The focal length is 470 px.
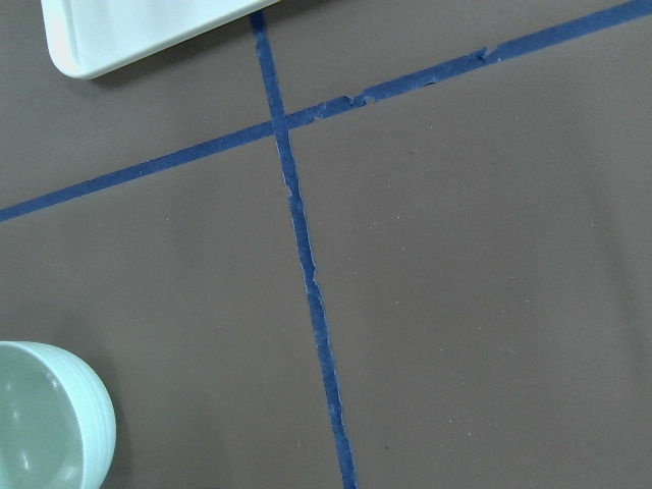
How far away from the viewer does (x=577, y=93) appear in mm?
255

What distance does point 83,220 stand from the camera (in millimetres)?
365

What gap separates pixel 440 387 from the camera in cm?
27.8

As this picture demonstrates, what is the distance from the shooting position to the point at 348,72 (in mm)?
296

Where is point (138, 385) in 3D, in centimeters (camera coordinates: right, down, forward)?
(-14.0, 10.5, 34.8)

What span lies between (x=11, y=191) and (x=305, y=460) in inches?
12.58

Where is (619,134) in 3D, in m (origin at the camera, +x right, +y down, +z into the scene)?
(0.155, -0.057, 0.249)

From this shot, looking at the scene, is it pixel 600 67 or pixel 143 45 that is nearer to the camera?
pixel 600 67

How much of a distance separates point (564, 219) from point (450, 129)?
0.265ft

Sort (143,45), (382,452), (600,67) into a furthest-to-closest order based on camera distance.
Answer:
(143,45)
(382,452)
(600,67)

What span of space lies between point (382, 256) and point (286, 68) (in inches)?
5.45

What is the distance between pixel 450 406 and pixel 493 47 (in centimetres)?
21.0

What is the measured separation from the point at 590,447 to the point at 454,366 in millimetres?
81

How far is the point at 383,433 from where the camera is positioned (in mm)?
289

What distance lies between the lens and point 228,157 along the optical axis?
32.4cm

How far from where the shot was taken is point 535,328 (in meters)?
0.262

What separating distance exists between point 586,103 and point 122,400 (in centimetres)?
36.4

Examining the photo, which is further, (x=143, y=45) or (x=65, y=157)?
(x=65, y=157)

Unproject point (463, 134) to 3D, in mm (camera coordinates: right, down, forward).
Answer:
(79, -63, 274)

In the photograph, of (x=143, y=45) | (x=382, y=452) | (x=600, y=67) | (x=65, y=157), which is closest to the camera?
(x=600, y=67)

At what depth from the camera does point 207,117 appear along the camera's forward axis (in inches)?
12.94

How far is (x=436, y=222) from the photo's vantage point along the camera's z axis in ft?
0.916

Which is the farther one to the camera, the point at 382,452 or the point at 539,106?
the point at 382,452
